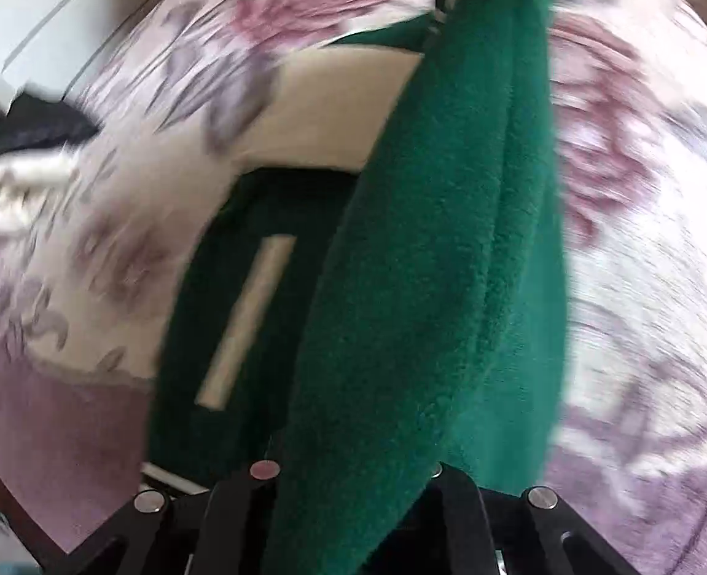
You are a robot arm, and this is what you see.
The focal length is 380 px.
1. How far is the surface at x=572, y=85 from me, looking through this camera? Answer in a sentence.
It's about 34cm away.
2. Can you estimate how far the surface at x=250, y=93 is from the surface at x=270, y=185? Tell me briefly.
Best guess: 21cm.
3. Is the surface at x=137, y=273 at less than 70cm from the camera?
yes
